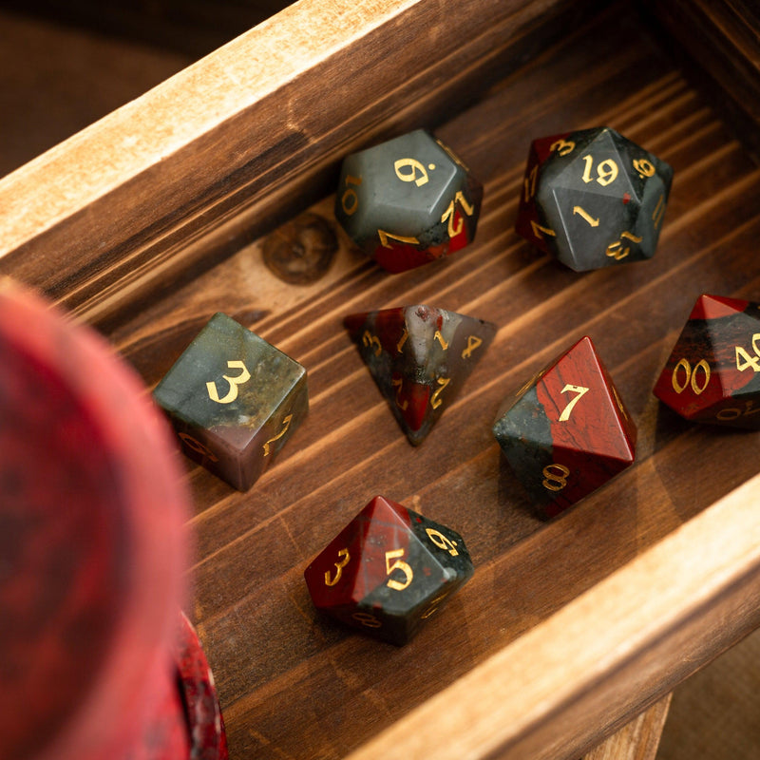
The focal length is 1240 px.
<question>How far from the camera would you say the d4 triangular die at x=419, y=358 is in centimetres? Round it. Use a full sentence.</question>
<answer>From where the picture was taken, the d4 triangular die at x=419, y=358 is about 16 cm away.</answer>
<question>Camera distance of the surface at x=300, y=93 in centimetres? Round it. Use a full sentence.</question>
<answer>From where the picture was taken, the surface at x=300, y=93 is about 15 cm away.</answer>
<question>Please estimate how far the surface at x=95, y=461 lies from the d4 triangular die at x=419, y=358. [centimetres] Round it. Use a full sentence.</question>
<answer>The estimated distance from the d4 triangular die at x=419, y=358 to the surface at x=95, y=461 is 7 cm.</answer>
<question>Which of the two, the surface at x=425, y=579 or the surface at x=95, y=461, is further from the camera? Use a full sentence.</question>
<answer>In this photo, of the surface at x=425, y=579 and the surface at x=95, y=461, the more distant one is the surface at x=425, y=579.</answer>
